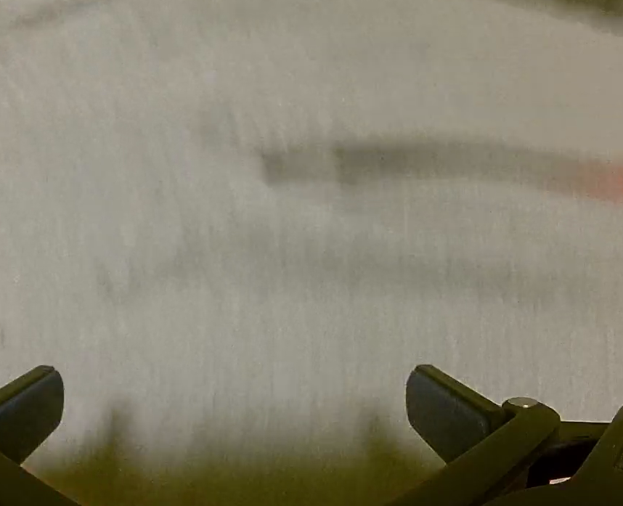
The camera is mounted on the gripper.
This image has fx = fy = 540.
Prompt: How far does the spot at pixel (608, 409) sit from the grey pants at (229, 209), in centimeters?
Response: about 22.3 centimeters

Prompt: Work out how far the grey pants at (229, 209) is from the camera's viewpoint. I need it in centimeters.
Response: about 26.1 centimeters

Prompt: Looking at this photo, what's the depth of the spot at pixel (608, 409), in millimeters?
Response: about 248 millimeters

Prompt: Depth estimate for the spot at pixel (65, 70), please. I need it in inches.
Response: about 12.1 inches

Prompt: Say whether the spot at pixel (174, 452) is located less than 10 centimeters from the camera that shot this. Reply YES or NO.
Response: NO

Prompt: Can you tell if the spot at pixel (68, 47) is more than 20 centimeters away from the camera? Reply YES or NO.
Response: YES

